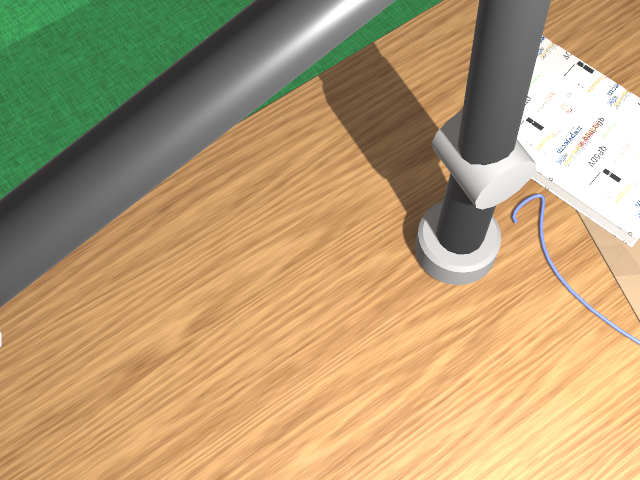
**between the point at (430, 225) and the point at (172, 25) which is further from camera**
The point at (172, 25)

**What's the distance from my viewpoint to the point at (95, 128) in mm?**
About 567mm

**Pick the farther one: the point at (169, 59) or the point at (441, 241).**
The point at (169, 59)

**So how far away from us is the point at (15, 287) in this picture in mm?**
About 573mm

